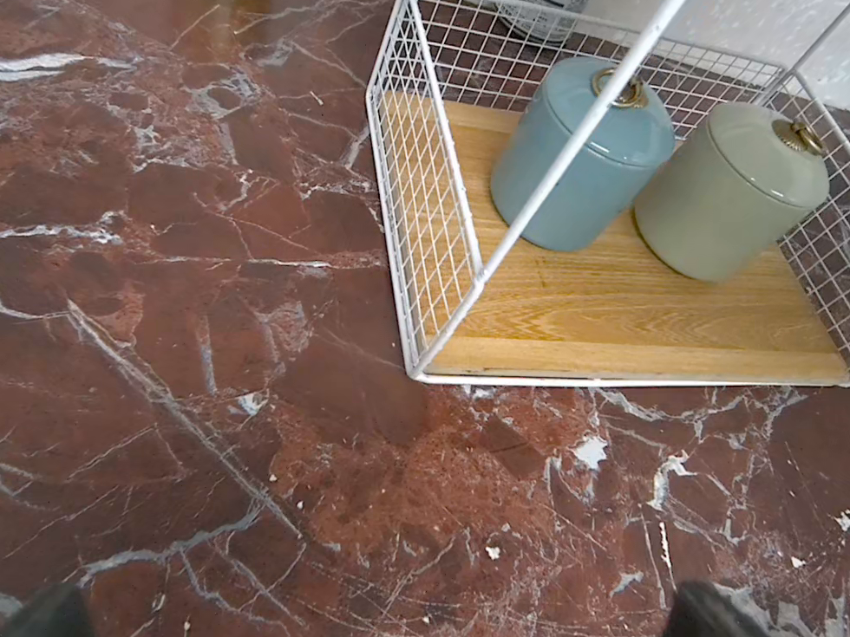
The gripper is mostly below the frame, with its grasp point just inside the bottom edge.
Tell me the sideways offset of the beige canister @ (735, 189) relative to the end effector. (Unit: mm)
right 193 millimetres
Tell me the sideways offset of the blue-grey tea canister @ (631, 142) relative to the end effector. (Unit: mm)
right 125 millimetres
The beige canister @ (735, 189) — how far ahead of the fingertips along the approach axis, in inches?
9 inches
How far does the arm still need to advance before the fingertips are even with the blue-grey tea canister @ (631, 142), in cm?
22 centimetres
